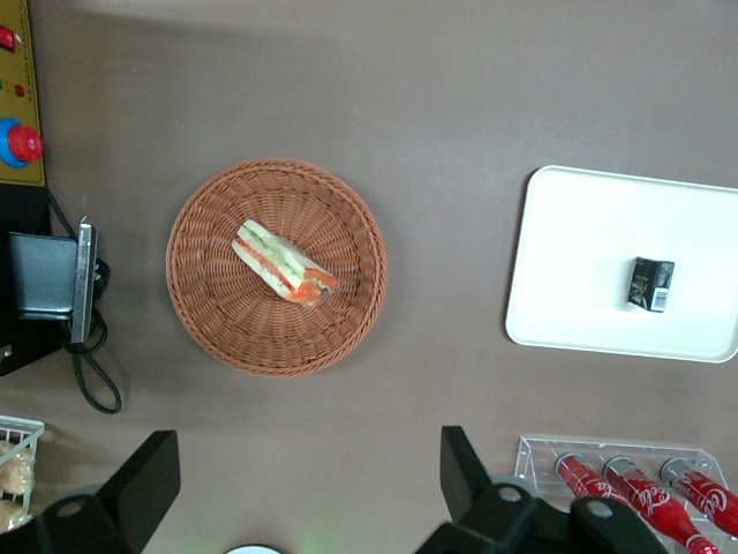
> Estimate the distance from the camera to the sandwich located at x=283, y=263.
around 54.4 cm
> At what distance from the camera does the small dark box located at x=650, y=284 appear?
around 63.3 cm
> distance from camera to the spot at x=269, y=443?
around 69.4 cm
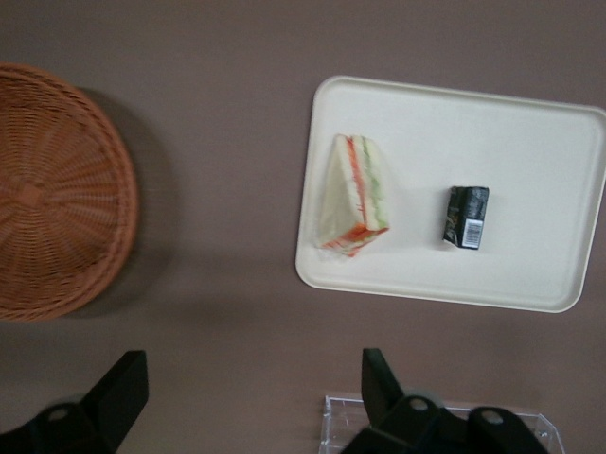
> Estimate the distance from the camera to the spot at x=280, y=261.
around 47.9 cm
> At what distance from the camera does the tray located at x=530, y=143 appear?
around 46.0 cm
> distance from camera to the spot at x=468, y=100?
around 45.4 cm
